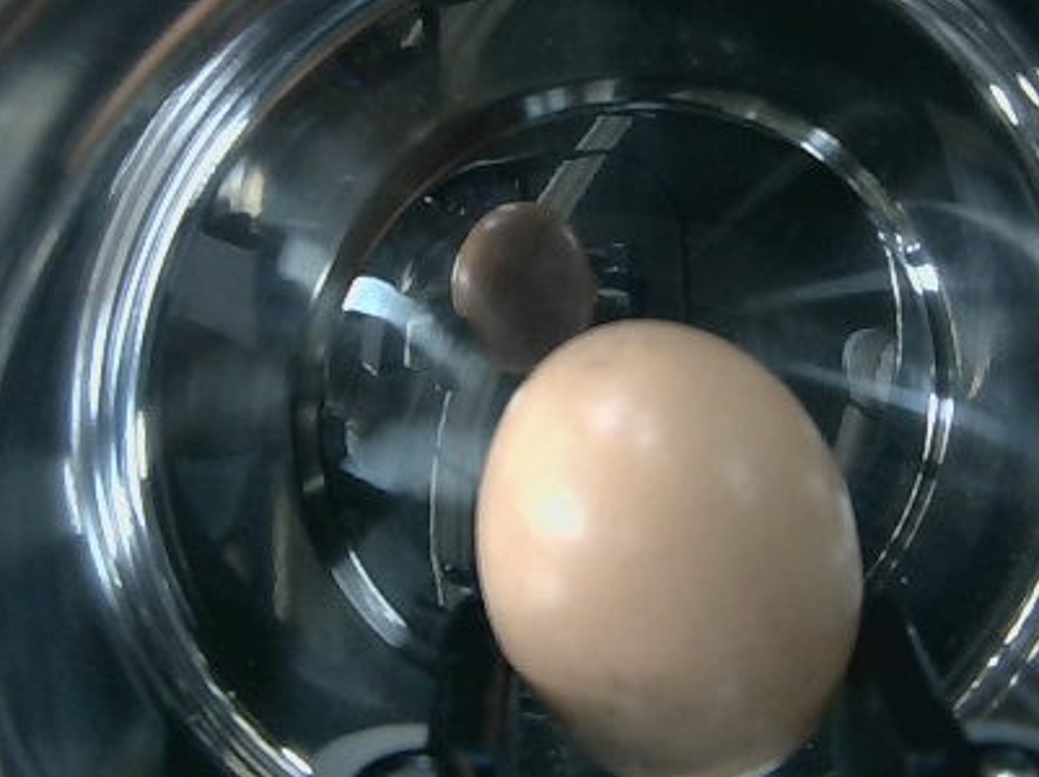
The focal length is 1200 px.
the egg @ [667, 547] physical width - 1.8 inches
